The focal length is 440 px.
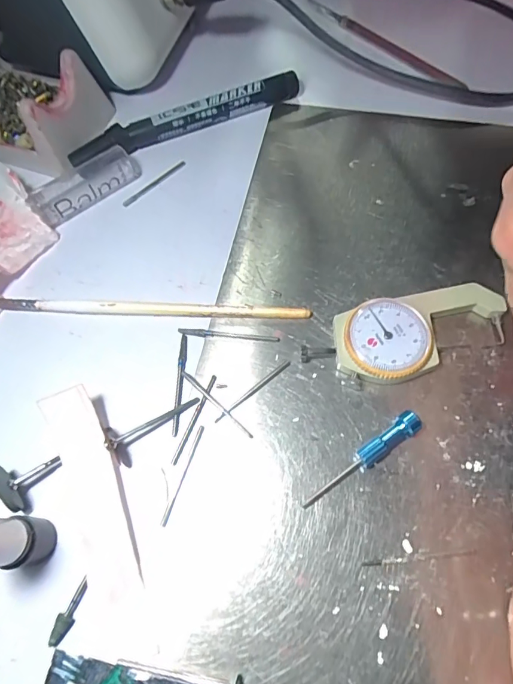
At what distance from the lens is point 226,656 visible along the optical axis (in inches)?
6.43

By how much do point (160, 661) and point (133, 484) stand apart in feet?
0.216

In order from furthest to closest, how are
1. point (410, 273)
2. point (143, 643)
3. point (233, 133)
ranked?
point (233, 133) → point (410, 273) → point (143, 643)

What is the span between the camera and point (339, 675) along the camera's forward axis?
0.524 feet

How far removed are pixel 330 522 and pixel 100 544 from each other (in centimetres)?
9.4

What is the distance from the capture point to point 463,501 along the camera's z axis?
0.180 m

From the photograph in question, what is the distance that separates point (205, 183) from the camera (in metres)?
0.258

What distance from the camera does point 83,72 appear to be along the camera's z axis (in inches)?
10.02

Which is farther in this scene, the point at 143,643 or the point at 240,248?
the point at 240,248

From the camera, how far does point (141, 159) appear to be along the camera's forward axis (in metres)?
0.267

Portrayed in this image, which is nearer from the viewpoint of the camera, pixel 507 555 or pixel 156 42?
pixel 507 555

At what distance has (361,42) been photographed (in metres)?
0.301

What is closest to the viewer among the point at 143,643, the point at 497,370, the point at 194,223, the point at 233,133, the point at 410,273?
the point at 143,643

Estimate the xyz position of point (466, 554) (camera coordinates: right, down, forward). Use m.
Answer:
(0.082, 0.083, 0.172)

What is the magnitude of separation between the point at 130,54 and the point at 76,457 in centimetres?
22.8

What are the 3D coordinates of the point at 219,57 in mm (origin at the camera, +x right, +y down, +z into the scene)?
(-26, -202, 314)

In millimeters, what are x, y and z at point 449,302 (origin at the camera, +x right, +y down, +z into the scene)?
(91, -19, 207)

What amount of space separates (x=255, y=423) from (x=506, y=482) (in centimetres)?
10.6

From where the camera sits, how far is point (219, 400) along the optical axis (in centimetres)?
20.2

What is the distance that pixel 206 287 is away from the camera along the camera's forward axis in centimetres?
22.8

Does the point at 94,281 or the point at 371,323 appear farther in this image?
the point at 94,281

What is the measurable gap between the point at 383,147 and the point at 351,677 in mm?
259

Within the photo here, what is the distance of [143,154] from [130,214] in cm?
4.5
